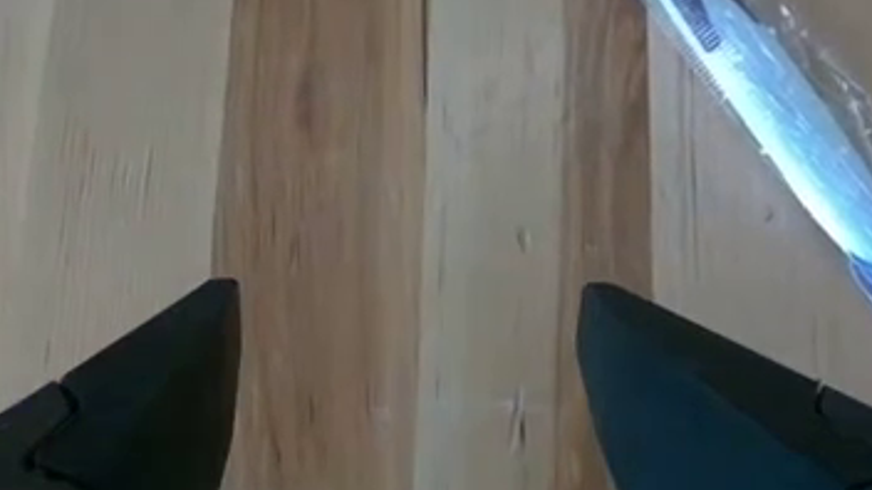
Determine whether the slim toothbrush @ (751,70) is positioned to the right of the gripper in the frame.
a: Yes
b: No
a
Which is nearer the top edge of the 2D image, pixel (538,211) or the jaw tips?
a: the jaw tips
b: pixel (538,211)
b
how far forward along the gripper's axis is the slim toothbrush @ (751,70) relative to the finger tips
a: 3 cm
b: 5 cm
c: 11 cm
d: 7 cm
b
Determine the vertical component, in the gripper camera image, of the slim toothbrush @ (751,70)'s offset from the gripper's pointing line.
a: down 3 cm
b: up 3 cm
b
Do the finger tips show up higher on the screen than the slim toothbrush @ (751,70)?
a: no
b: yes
a
